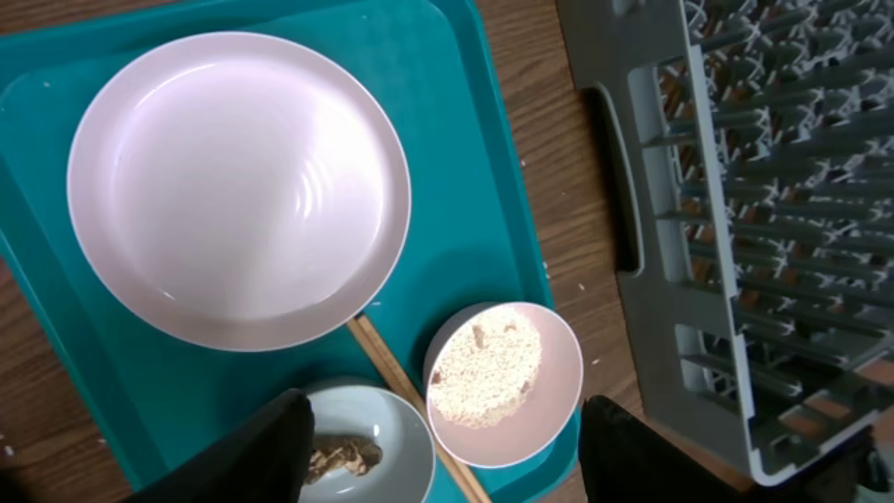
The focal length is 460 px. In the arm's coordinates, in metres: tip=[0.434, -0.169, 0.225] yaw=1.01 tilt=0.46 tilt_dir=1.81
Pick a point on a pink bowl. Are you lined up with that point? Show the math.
Pink bowl: at (497, 446)
Spot straight below the gripper: (338, 262)
Offset right in the image ≈ 0.109 m
Offset up in the image ≈ -0.140 m
Image right, in the arm's axes = (cos(yaw), sin(yaw)) = (cos(1.01), sin(1.01)) = (0.532, 0.847)
Image up, in the arm's axes = (-sin(yaw), cos(yaw)) = (-0.847, 0.532)
Move = offset right · image right + offset up · image up = 0.109 · (0.532, 0.847) + (-0.140) · (-0.847, 0.532) = (0.177, 0.018) m
Target = tip + move = (0.434, -0.169) + (0.177, 0.018) = (0.611, -0.151) m
Distance to move = √(0.177² + 0.018²) = 0.178 m
Lined up (within 0.02 m)? 0.178 ≥ 0.02, so no
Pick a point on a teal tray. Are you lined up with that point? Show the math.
Teal tray: at (169, 390)
Spot straight below the gripper: (338, 262)
Offset right in the image ≈ -0.107 m
Offset up in the image ≈ -0.080 m
Image right, in the arm's axes = (cos(yaw), sin(yaw)) = (cos(1.01), sin(1.01)) = (0.532, 0.847)
Image up, in the arm's axes = (-sin(yaw), cos(yaw)) = (-0.847, 0.532)
Move = offset right · image right + offset up · image up = -0.107 · (0.532, 0.847) + (-0.080) · (-0.847, 0.532) = (0.011, -0.133) m
Target = tip + move = (0.434, -0.169) + (0.011, -0.133) = (0.445, -0.302) m
Distance to move = √(0.011² + (-0.133)²) = 0.133 m
Lined up (within 0.02 m)? 0.133 ≥ 0.02, so no
